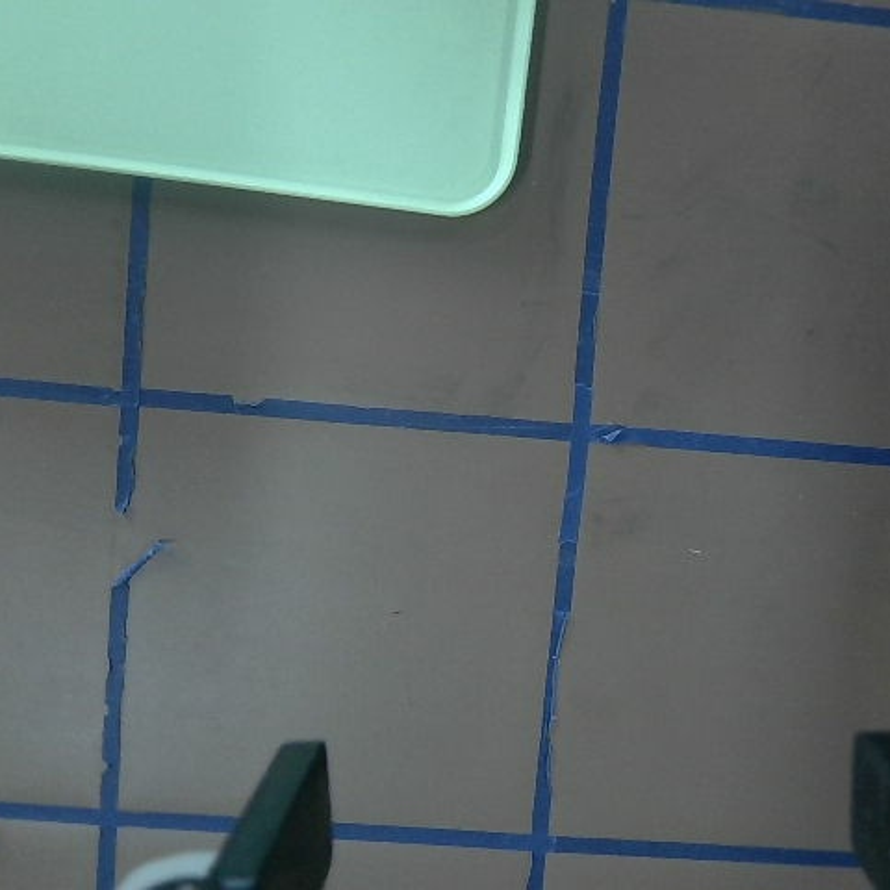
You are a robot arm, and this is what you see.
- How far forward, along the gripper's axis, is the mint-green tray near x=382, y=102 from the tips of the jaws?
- Approx. 31.3 centimetres.
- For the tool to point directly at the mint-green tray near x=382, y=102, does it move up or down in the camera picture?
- Up.
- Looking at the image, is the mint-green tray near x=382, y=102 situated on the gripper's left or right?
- Left.
